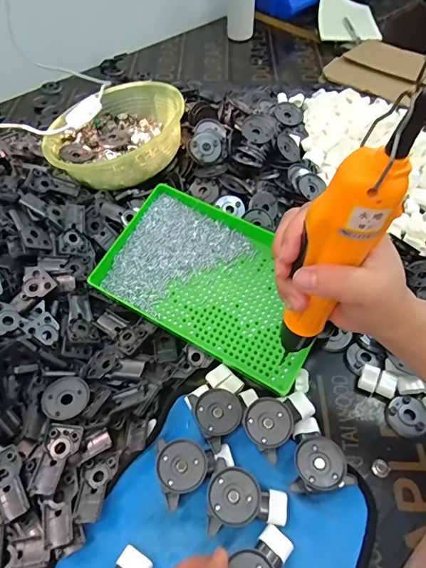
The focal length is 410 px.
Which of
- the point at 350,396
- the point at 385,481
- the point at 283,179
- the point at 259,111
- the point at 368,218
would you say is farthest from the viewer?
the point at 259,111

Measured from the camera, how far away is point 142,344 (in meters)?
0.44

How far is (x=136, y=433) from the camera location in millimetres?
369

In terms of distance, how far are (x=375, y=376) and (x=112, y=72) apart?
2.493 ft

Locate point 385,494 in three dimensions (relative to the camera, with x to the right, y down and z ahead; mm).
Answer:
(151, 184, 355)

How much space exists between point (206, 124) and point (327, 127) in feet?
0.66

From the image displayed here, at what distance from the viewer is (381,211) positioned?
21.1 cm

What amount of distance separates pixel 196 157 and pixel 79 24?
136.0cm

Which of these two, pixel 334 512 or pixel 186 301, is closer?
pixel 334 512

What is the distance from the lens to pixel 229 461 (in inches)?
14.20

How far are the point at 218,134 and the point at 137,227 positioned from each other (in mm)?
179

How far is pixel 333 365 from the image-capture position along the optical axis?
0.43 m

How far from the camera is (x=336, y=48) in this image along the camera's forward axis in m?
0.89

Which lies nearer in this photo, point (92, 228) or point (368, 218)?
point (368, 218)

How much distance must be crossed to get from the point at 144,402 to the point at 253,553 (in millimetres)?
155

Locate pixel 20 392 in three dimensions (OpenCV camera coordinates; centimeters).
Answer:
(-17.8, 10.0, 37.5)

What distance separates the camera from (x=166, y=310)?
0.45 meters

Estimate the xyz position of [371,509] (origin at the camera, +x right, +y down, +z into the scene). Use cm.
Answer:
(13.5, 19.2, 34.6)

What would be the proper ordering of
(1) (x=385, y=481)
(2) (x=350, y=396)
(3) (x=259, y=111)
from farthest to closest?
(3) (x=259, y=111) > (2) (x=350, y=396) > (1) (x=385, y=481)

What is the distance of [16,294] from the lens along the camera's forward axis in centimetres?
44.5

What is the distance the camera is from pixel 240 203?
506 mm

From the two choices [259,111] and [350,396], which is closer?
[350,396]

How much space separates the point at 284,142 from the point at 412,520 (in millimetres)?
467
